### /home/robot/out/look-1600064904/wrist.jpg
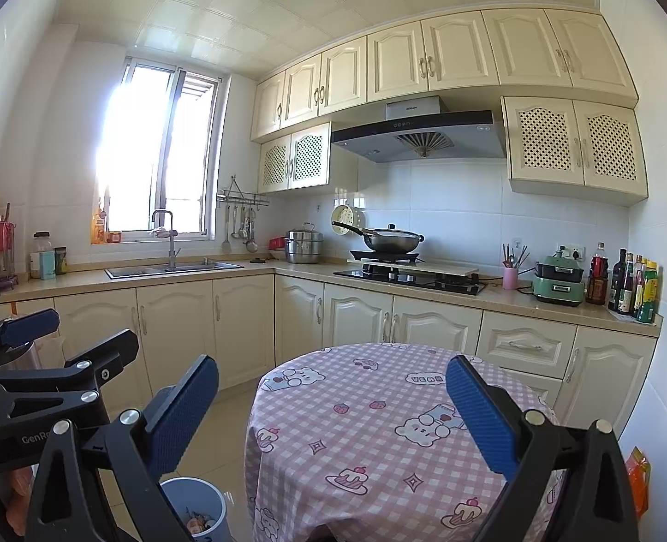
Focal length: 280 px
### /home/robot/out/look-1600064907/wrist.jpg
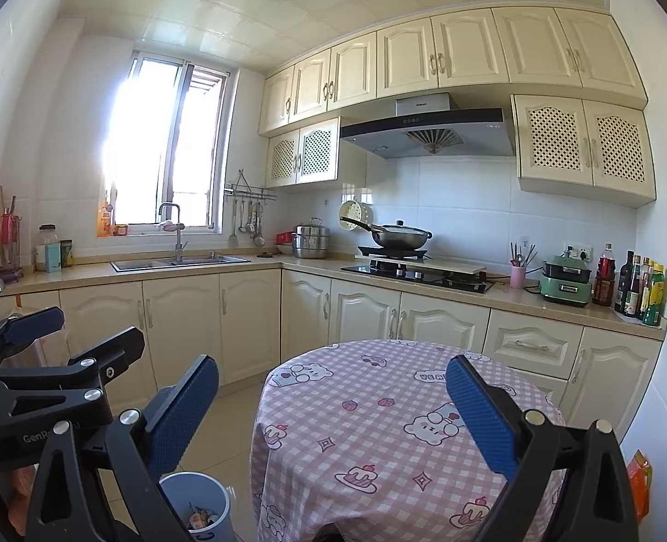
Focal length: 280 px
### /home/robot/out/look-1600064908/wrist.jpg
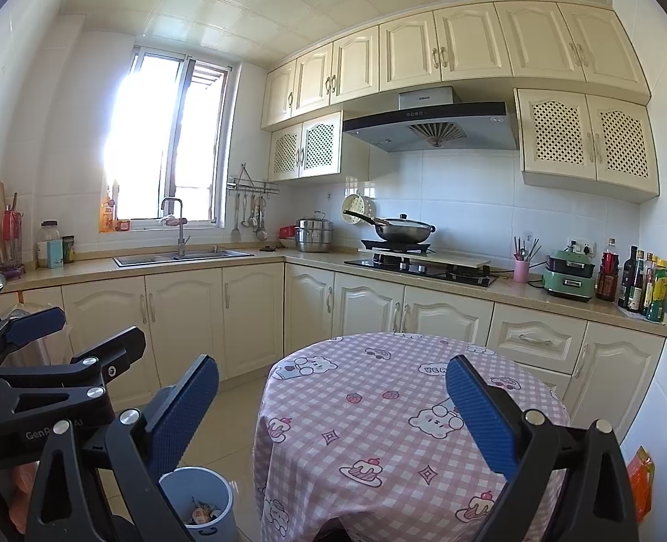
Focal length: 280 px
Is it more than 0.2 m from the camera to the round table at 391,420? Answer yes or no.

yes

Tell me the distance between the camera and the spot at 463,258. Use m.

approximately 1.40 m

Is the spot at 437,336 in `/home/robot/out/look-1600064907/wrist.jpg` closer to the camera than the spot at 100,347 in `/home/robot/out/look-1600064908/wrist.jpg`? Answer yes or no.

no

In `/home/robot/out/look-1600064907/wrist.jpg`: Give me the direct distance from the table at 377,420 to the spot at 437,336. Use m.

approximately 0.82 m

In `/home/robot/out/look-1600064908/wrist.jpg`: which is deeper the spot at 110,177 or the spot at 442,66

the spot at 110,177

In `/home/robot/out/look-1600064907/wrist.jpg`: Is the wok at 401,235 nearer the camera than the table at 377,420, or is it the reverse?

the table

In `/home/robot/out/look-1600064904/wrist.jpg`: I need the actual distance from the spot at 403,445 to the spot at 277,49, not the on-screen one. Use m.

approximately 2.29 m

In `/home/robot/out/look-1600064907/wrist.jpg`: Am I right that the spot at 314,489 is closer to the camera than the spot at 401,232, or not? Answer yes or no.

yes

